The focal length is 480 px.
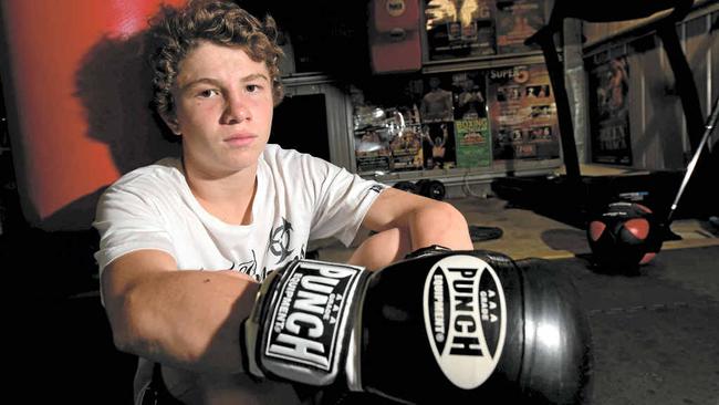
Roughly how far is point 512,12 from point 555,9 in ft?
5.69

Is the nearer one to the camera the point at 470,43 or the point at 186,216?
the point at 186,216

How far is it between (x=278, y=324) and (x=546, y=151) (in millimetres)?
4486

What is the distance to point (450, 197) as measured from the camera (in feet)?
15.2

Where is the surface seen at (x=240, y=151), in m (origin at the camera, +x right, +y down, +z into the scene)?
(-0.22, -0.10, 0.91)

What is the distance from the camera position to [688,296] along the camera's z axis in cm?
152

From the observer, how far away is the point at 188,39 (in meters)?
0.94

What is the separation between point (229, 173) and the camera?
3.25 feet

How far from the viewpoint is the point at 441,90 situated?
4.50 m

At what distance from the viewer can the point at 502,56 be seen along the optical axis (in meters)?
4.41

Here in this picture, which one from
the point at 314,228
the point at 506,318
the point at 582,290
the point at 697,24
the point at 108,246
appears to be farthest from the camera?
the point at 697,24

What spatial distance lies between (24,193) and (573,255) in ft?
6.69

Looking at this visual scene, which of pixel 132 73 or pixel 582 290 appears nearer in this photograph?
pixel 132 73

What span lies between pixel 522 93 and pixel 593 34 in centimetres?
76

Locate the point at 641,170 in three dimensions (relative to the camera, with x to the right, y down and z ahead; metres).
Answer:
(2.03, -0.23, 3.48)

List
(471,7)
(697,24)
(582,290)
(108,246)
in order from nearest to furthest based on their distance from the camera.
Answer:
(108,246) → (582,290) → (697,24) → (471,7)

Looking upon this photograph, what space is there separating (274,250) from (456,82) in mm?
3777

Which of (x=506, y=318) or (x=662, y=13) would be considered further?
(x=662, y=13)

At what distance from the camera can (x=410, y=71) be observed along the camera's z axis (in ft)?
13.2

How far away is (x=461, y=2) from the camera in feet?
14.3

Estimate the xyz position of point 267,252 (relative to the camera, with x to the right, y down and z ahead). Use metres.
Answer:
(-0.21, 0.11, 1.09)

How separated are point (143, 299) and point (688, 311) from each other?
1.48m

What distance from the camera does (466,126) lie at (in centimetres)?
451
